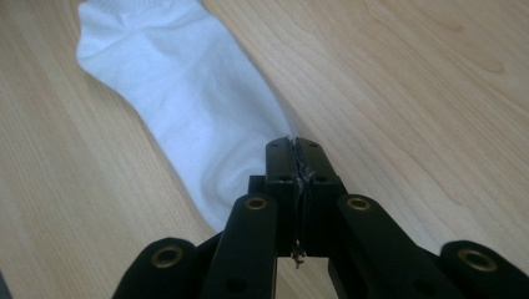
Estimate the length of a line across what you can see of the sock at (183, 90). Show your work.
True size ≈ 8.2 cm
Edges: (145, 122), (237, 47)
Apparent size = √((237 - 145)² + (122 - 47)²) = 119 px
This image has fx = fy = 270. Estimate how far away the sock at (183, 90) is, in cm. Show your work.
Distance = focal length · true size / apparent size = 270 · 8.2 / 119 = 18.6 cm
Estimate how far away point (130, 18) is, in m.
0.198
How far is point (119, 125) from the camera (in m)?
0.188
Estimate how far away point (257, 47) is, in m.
0.201
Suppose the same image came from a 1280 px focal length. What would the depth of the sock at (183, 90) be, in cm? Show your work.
Distance = focal length · true size / apparent size = 1280 · 8.2 / 119 = 88.2 cm
